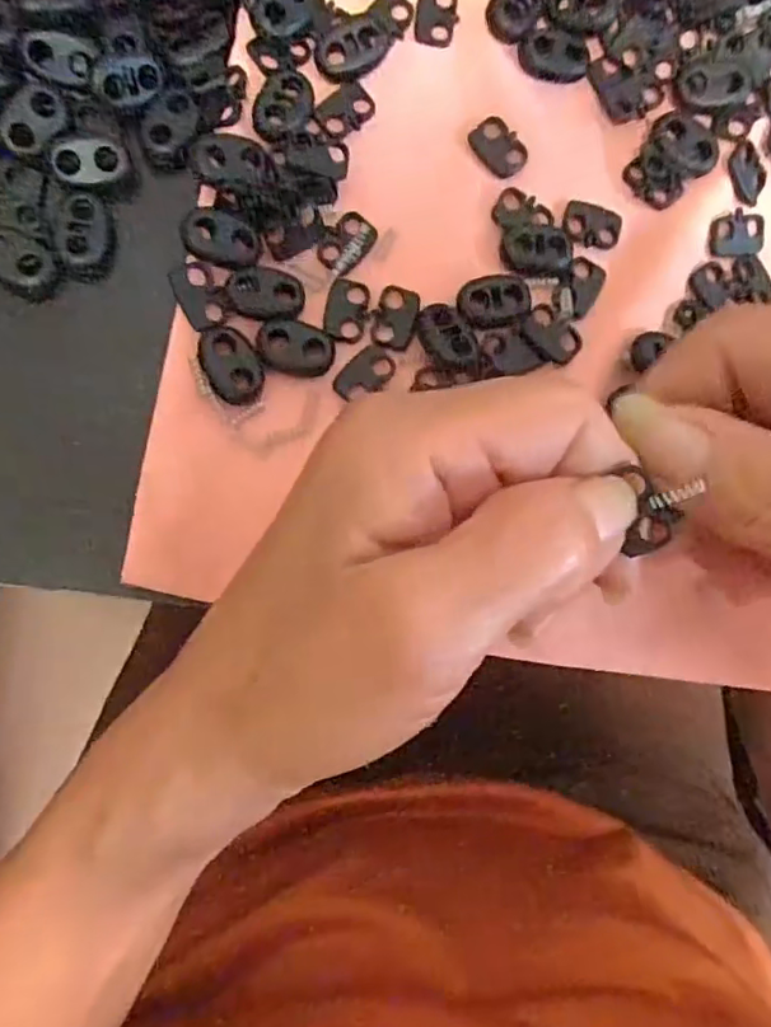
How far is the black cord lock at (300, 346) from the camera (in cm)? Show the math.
Endpoints: (256, 348), (335, 348)
Physical span ≈ 2.2 cm
Span in the image = 335 - 256 = 79 px
Focal length ≈ 740 px
Depth = focal length × physical span / span in the image = 740 × 2.2 / 79 = 20.6 cm
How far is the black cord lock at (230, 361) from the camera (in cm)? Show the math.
Endpoints: (212, 327), (248, 405)
Physical span ≈ 2.3 cm
Span in the image = √((248 - 212)² + (405 - 327)²) = 86 px
Depth = focal length × physical span / span in the image = 740 × 2.3 / 86 = 19.8 cm
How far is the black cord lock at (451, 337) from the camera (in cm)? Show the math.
Endpoints: (421, 309), (468, 367)
Physical span ≈ 2.1 cm
Span in the image = √((468 - 421)² + (367 - 309)²) = 75 px
Depth = focal length × physical span / span in the image = 740 × 2.1 / 75 = 20.7 cm
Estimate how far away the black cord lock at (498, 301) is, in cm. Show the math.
Endpoints: (456, 301), (531, 301)
Physical span ≈ 2.2 cm
Span in the image = 531 - 456 = 75 px
Depth = focal length × physical span / span in the image = 740 × 2.2 / 75 = 21.7 cm
